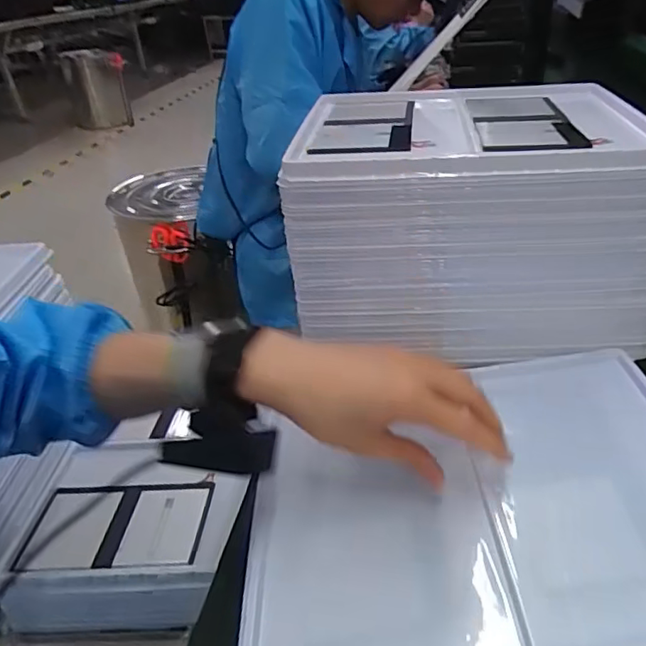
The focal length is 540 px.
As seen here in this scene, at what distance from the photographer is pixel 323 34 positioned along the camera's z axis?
76.5 cm

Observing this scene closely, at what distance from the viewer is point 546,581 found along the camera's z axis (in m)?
0.334

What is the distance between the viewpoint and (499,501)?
0.380 m

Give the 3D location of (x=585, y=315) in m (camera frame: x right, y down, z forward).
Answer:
(0.235, -0.007, 0.461)

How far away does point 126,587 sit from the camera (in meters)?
0.554

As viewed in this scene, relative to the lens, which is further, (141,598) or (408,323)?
(141,598)

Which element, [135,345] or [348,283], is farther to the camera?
[348,283]

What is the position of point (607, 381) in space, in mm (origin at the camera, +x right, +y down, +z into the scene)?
(242, 48, 442)

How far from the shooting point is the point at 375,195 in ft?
1.394

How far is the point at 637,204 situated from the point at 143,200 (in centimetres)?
126.7

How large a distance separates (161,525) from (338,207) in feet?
1.246

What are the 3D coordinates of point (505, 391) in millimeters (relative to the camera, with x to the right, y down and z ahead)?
(159, 58, 461)

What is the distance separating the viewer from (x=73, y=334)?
0.410 metres

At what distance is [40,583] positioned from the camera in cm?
56.4

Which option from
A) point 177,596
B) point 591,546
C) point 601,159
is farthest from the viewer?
point 177,596

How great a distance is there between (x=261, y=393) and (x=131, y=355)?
10.1 cm

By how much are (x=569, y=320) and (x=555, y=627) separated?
248mm

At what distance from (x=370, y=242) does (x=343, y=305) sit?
6.9 cm

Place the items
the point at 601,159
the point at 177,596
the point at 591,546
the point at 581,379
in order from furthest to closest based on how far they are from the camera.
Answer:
the point at 177,596 > the point at 581,379 > the point at 601,159 > the point at 591,546

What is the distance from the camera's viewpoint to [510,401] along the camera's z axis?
0.452 meters

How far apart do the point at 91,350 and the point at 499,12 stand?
1.083 metres

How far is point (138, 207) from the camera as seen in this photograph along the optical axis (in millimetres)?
1406
